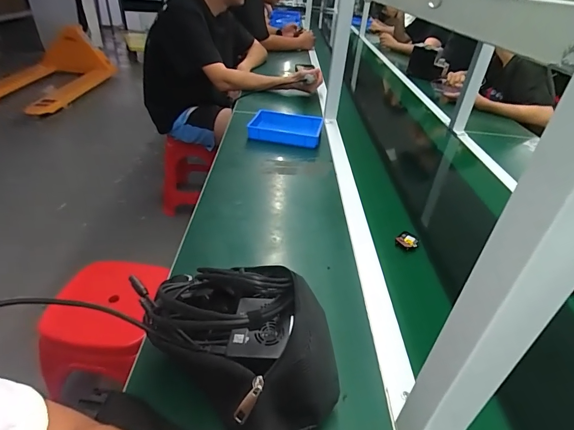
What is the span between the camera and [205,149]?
161.7 cm

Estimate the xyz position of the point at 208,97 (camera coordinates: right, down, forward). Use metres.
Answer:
(-0.310, -0.465, 1.416)

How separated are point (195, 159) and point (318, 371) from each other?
5.386 feet

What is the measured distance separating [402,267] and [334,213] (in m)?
0.160

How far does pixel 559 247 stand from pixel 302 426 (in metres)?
0.287

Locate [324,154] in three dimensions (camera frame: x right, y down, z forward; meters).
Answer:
(0.100, -0.158, 0.918)

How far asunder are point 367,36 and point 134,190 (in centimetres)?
183.4

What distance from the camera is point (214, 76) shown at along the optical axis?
128.4cm

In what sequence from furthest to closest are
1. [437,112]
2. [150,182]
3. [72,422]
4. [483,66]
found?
[150,182] → [437,112] → [483,66] → [72,422]

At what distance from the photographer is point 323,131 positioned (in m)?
1.012

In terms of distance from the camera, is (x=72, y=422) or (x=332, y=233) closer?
(x=72, y=422)

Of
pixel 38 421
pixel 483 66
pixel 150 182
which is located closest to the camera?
pixel 38 421

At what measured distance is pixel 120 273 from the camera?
90.7 centimetres

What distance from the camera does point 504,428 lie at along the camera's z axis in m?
0.363

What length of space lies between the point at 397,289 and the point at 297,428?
13.87 inches

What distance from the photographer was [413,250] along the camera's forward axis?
63.5 cm

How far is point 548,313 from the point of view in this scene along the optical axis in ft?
0.715

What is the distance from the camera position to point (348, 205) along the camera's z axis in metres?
1.299

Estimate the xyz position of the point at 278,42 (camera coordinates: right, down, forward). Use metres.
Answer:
(-0.041, -0.946, 1.937)

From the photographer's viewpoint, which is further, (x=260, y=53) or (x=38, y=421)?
(x=260, y=53)

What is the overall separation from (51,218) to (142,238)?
0.401 metres

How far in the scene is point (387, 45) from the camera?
2.190 m

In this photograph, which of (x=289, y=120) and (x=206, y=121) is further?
(x=206, y=121)
